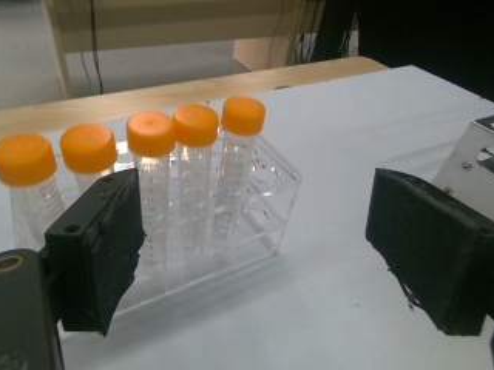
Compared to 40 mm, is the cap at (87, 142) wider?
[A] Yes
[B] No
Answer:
B
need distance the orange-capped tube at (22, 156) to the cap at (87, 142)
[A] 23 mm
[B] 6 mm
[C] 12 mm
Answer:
A
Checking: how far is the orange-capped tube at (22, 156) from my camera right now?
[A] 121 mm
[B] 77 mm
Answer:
A
